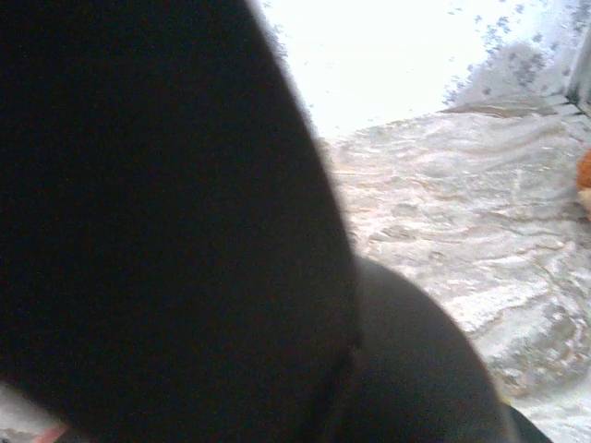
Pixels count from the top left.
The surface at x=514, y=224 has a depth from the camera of 39.8 cm.
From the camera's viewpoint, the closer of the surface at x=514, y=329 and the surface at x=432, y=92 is the surface at x=514, y=329.
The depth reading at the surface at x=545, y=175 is 43.3 cm.
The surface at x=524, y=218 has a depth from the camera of 40.1 cm.
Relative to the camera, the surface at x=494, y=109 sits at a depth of 53.6 cm.
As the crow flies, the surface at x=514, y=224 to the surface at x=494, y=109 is 22.7 cm.
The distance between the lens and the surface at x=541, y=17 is 47.7 cm.
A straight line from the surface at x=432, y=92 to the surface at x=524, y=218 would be 24.5 cm long.
